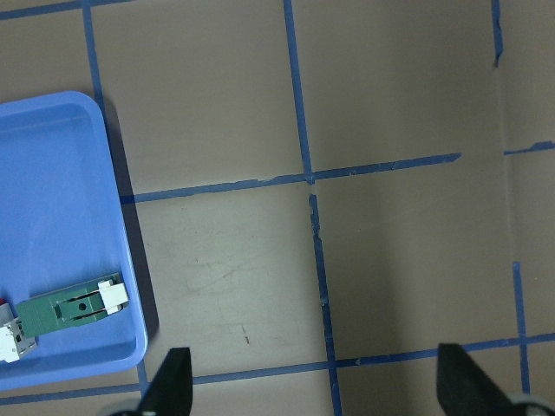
Q1. Judge whether point [254, 184] lies more than 70 centimeters away from the camera.
A1. no

Q2. Please report the distance between the lens and point [210, 285]. Round it.
A2. 50 centimeters

Q3. So is point [220, 346] further from the camera than 20 centimeters, would you say?
A3. yes

Q4. Length of the straight line joining point [254, 184] and point [522, 85]? Round it.
A4. 34 centimeters

Q5. Along the viewing direction, how far away is point [214, 42]? Round it.
A5. 48 centimeters

Q6. Camera-to-point [415, 300] range? Round it.
A6. 50 centimeters

